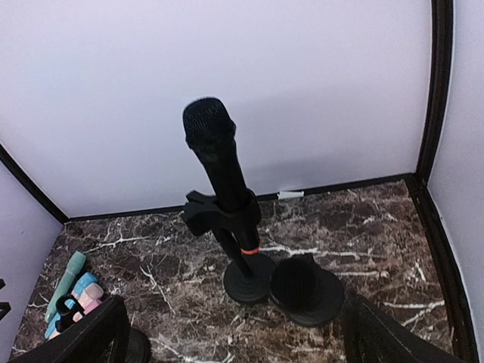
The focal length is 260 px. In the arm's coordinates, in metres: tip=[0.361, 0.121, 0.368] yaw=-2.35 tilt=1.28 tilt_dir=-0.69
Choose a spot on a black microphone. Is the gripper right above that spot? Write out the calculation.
Black microphone: at (209, 126)
Where the gripper would land: below the picture
Offset right in the picture ≈ -0.028 m
Offset up in the picture ≈ 0.166 m
Picture right, in the arm's axes = (cos(yaw), sin(yaw)) = (cos(-2.35), sin(-2.35)) = (-0.703, -0.711)
Picture up, in the arm's axes = (-sin(yaw), cos(yaw)) = (0.711, -0.703)
Move = offset right × picture right + offset up × picture up = -0.028 × (-0.703, -0.711) + 0.166 × (0.711, -0.703) = (0.138, -0.097) m
Goal = tip + move = (0.361, 0.121) + (0.138, -0.097) = (0.499, 0.024) m
Distance to move = √(0.138² + (-0.097)²) = 0.169 m
Lined up (within 0.02 m)? 0.169 ≥ 0.02, so no
